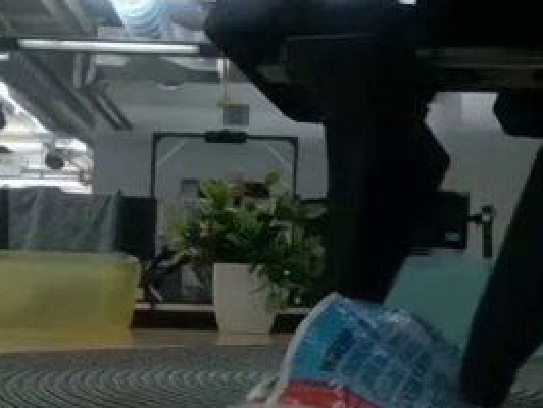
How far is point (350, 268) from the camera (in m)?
0.163
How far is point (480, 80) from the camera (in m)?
0.178
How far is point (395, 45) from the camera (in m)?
0.182
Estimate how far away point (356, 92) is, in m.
0.168
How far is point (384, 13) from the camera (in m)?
0.175
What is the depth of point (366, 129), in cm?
16.8
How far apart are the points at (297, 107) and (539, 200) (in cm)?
12.2
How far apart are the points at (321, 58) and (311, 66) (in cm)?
0.4
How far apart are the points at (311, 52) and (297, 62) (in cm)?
0.7
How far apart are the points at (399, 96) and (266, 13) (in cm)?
4.4
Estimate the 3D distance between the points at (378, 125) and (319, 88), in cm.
1.9
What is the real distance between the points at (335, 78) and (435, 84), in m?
0.045
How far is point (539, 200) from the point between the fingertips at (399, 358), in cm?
4.7
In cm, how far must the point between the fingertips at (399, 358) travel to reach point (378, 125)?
5.9
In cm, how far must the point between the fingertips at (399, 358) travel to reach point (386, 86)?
7.0
